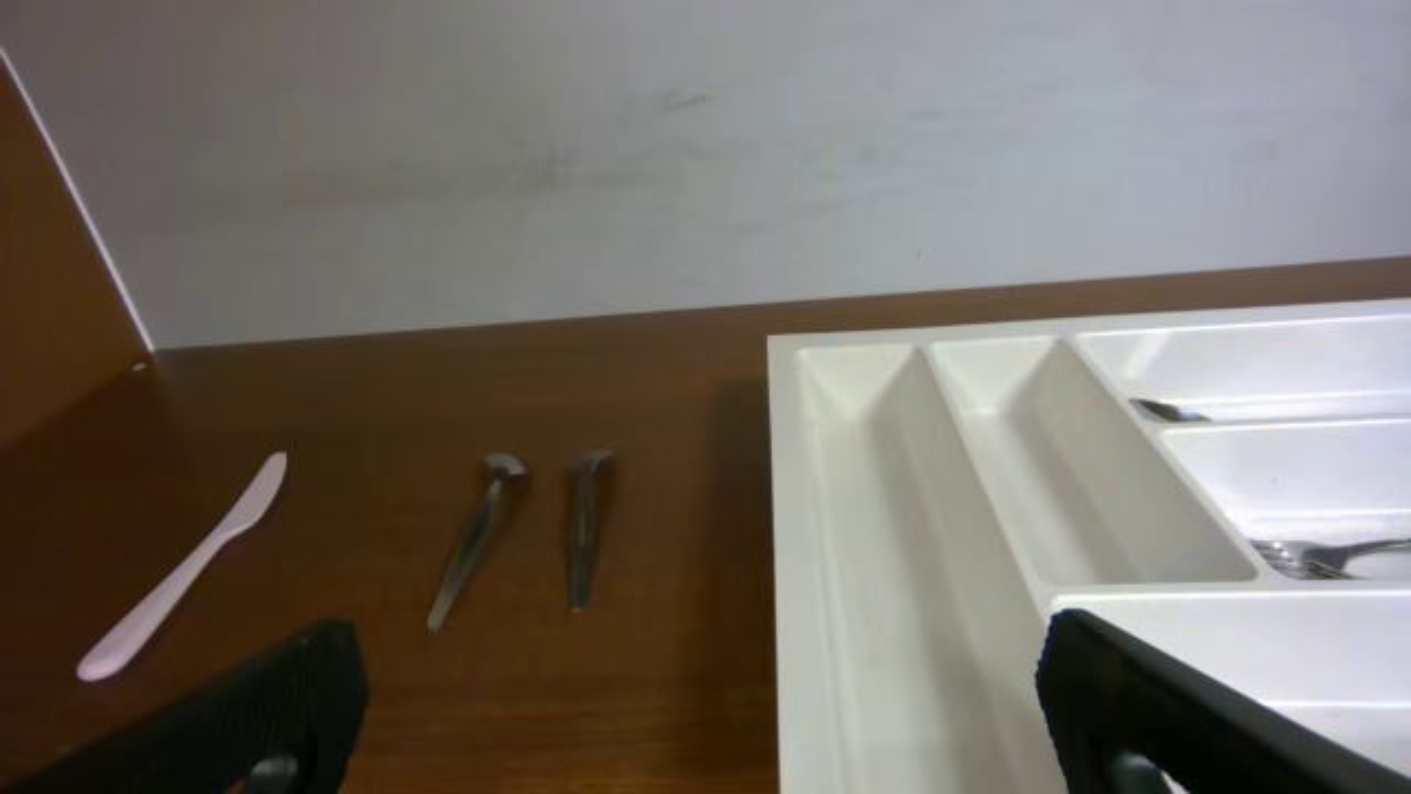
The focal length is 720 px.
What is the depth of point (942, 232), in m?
0.594
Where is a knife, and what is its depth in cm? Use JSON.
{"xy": [188, 565], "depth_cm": 37.6}
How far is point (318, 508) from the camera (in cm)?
41.5
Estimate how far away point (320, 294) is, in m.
0.626
